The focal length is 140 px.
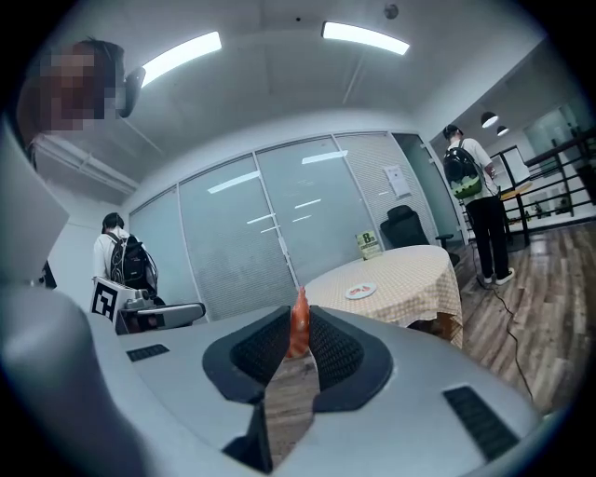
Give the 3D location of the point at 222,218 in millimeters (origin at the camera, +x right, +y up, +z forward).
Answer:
(-858, 207, 1455)

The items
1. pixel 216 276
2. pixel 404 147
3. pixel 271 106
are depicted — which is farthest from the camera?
pixel 404 147

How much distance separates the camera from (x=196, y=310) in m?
0.179

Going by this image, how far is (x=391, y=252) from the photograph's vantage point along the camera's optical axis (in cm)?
107.9

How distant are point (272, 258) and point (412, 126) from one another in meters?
3.581

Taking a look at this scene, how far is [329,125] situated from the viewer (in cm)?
173.9

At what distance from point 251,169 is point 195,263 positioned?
1.283m

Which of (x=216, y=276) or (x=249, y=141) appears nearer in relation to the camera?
(x=216, y=276)

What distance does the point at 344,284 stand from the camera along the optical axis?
0.820 metres

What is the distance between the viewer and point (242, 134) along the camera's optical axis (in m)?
1.604

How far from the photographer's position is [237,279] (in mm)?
1385

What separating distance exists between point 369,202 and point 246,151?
5.475 ft

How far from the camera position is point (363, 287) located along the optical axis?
2.115ft

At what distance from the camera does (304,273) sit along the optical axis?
4.752 ft

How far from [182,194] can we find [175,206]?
0.573 ft

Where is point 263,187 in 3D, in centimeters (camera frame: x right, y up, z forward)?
(-40.9, 56.5, 153.7)

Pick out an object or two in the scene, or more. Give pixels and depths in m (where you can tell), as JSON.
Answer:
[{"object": "orange shrimp", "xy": [300, 324]}, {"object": "plate", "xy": [358, 292], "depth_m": 0.615}]

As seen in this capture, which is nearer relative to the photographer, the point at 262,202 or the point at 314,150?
the point at 262,202
